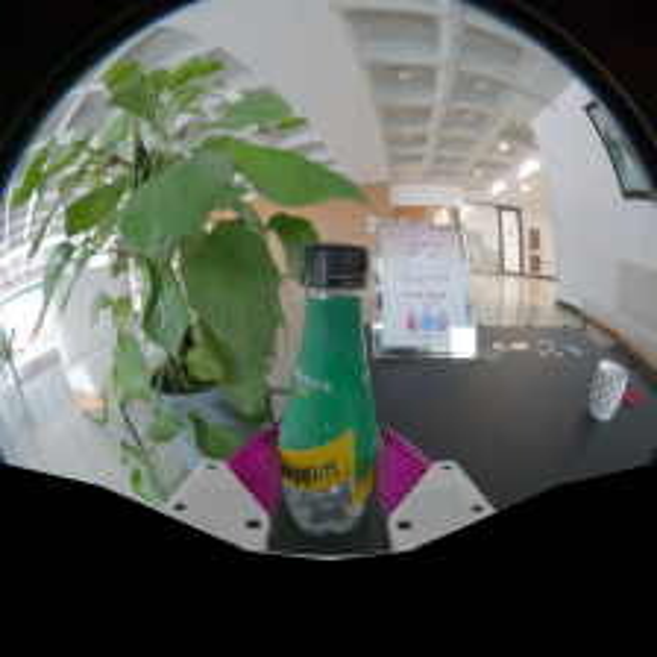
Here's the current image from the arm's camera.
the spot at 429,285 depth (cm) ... 55.8
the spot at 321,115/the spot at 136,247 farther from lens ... spot at 321,115
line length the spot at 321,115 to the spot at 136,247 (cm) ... 397.9
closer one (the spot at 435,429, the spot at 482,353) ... spot at 435,429
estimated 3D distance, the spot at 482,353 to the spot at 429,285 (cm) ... 21.3
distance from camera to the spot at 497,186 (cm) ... 519.7
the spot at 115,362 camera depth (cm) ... 36.6
